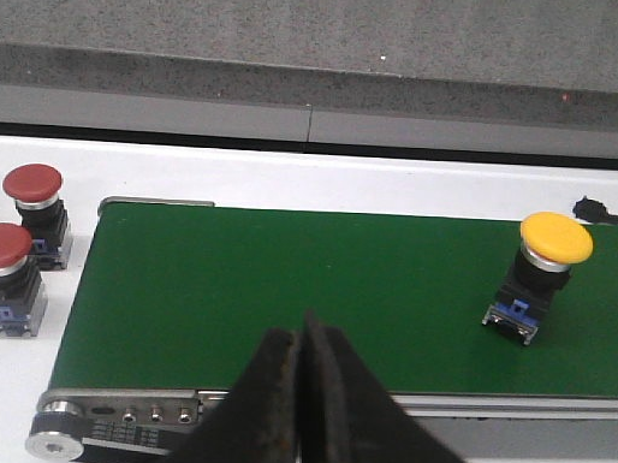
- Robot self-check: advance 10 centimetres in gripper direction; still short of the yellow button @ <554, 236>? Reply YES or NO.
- YES
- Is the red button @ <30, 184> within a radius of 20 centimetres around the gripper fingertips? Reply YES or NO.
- NO
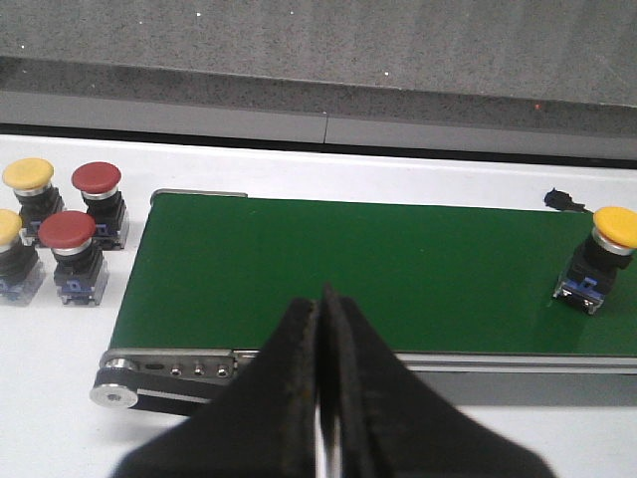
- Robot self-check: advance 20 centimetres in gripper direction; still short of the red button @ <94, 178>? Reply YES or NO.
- YES
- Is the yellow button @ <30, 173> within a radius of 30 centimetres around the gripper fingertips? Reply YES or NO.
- NO
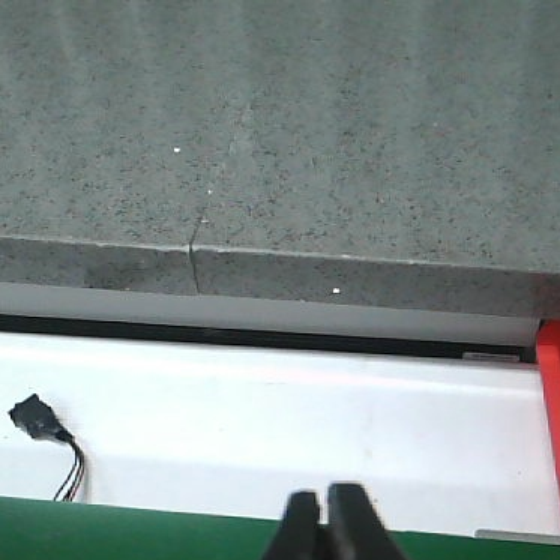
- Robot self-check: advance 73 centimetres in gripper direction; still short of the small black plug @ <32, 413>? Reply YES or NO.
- NO
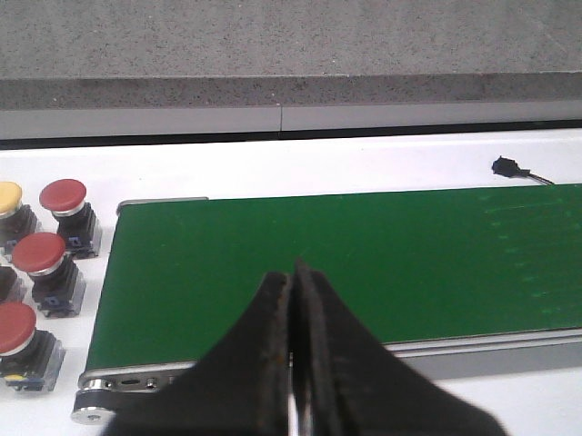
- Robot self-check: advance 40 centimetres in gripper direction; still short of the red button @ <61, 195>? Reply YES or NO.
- NO
